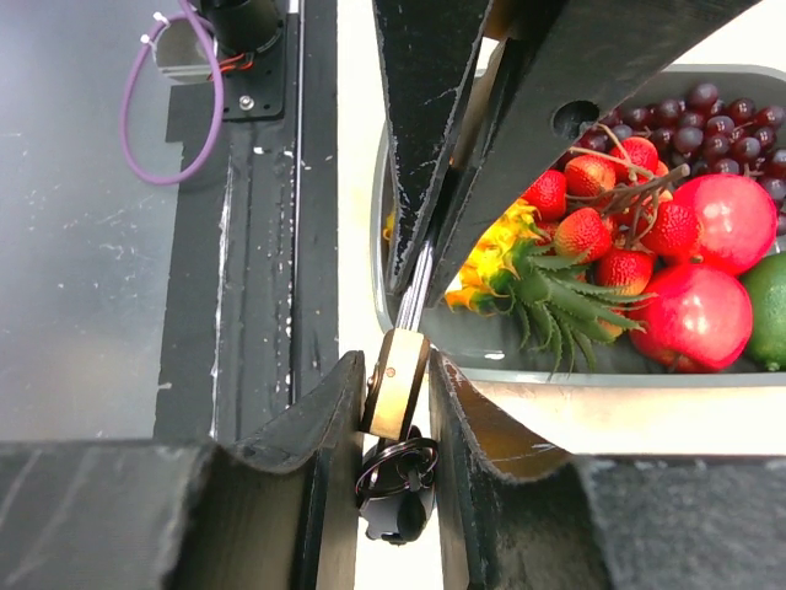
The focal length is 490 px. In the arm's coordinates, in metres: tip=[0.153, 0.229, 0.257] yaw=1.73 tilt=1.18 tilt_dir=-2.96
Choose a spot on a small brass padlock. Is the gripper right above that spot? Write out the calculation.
Small brass padlock: at (397, 381)
Where the gripper would land: (398, 360)
Error right in the image ≈ 0.001 m
Error up in the image ≈ -0.010 m
Image right, in the arm's axes = (cos(yaw), sin(yaw)) = (cos(1.73), sin(1.73)) = (-0.159, 0.987)
Image up, in the arm's axes = (-sin(yaw), cos(yaw)) = (-0.987, -0.159)
Move = error right · image right + error up · image up = 0.001 · (-0.159, 0.987) + (-0.010) · (-0.987, -0.159) = (0.010, 0.003) m
New position = tip + move = (0.153, 0.229) + (0.010, 0.003) = (0.163, 0.232) m
Distance to move = √(0.010² + 0.003²) = 0.010 m
Lined up (within 0.02 m)? 0.010 < 0.02, so yes
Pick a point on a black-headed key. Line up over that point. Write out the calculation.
Black-headed key: at (399, 510)
Where the gripper would land: (398, 360)
Error right in the image ≈ 0.001 m
Error up in the image ≈ -0.042 m
Image right, in the arm's axes = (cos(yaw), sin(yaw)) = (cos(1.73), sin(1.73)) = (-0.159, 0.987)
Image up, in the arm's axes = (-sin(yaw), cos(yaw)) = (-0.987, -0.159)
Move = error right · image right + error up · image up = 0.001 · (-0.159, 0.987) + (-0.042) · (-0.987, -0.159) = (0.041, 0.008) m
New position = tip + move = (0.153, 0.229) + (0.041, 0.008) = (0.194, 0.237) m
Distance to move = √(0.041² + 0.008²) = 0.042 m
Already lined up (within 0.02 m)? 0.042 ≥ 0.02, so no
